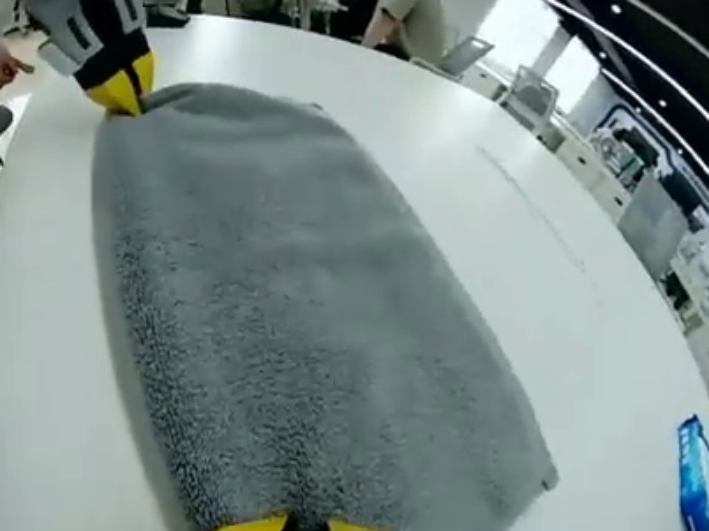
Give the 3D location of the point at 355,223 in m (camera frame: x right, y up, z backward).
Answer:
(0.001, 0.024, -0.209)

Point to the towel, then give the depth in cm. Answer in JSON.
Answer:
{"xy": [304, 336], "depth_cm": 14.7}

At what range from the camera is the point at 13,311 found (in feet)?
0.351

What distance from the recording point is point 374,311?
0.571ft

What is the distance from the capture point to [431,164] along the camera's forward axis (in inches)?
14.94

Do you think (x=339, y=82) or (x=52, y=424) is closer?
(x=52, y=424)

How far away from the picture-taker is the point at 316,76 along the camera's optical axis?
45.2 centimetres

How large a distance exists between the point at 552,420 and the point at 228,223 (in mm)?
230

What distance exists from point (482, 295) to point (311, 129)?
16.8 cm

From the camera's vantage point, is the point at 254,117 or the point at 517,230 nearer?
the point at 254,117

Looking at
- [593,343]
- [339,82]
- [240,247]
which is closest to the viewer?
[240,247]

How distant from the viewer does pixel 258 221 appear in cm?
18.0

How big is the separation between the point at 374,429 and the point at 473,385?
0.063 metres

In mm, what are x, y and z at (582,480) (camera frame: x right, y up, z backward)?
(164, -132, -188)

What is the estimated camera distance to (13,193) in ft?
0.475

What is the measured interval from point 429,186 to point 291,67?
26.4cm

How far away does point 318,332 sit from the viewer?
0.151 metres

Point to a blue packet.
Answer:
(699, 482)

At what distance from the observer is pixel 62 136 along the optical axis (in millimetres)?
192
